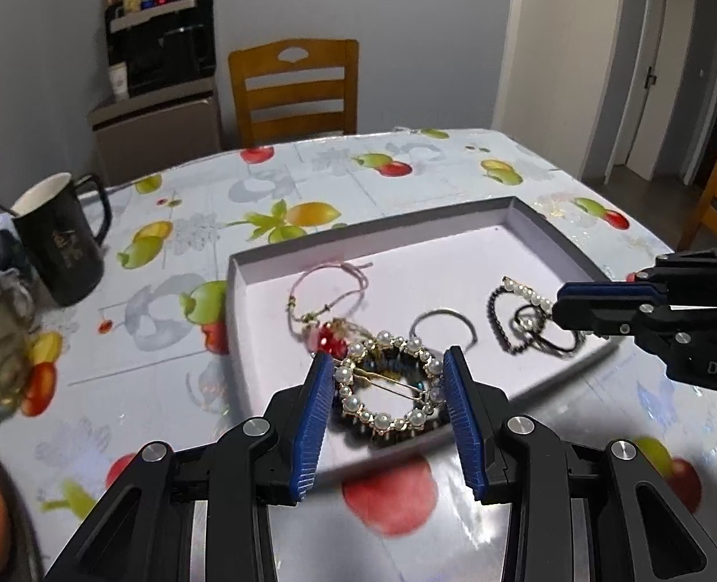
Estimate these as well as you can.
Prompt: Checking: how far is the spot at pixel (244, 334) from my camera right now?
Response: Around 25.6 cm

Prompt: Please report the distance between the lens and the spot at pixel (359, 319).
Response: Around 27.5 cm

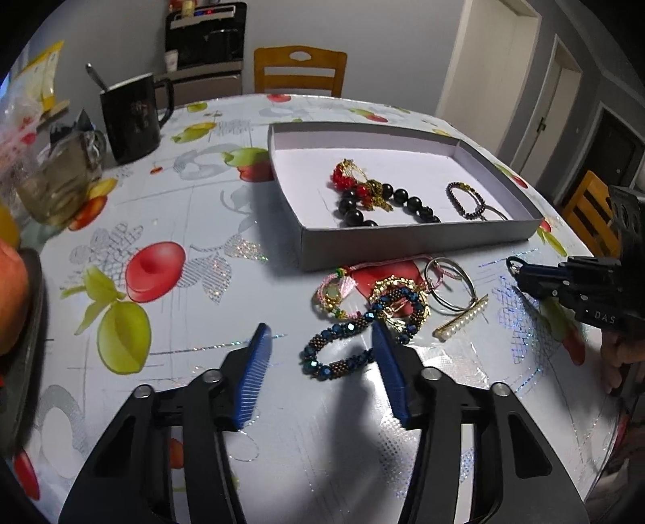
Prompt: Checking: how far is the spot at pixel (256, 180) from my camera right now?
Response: Around 22.4 cm

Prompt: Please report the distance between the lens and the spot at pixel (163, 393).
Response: Around 6.6 cm

